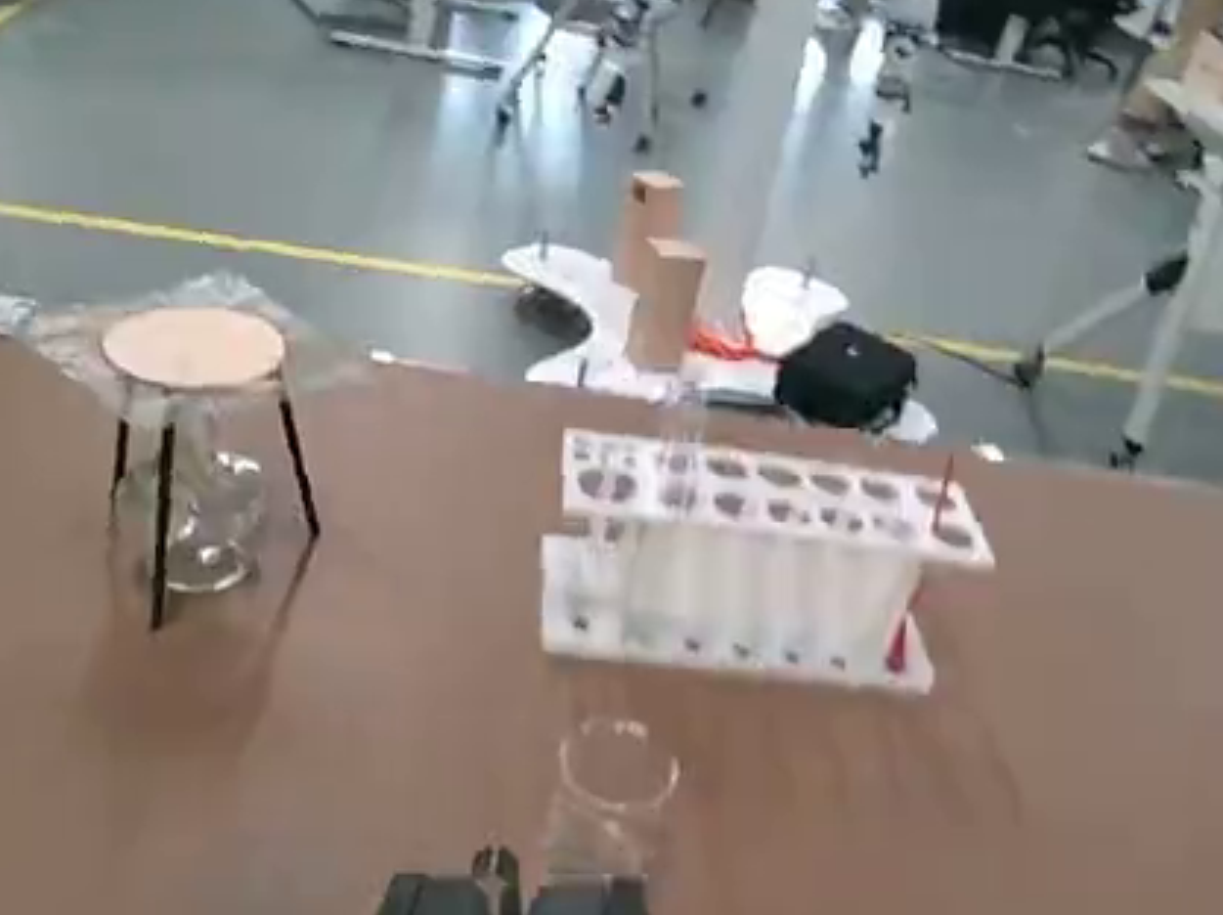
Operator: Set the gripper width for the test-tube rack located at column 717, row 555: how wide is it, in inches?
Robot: 4.7 in.
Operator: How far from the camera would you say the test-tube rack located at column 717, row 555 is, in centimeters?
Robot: 57.9 cm.
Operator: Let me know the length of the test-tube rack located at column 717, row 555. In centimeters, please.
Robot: 21.5 cm.
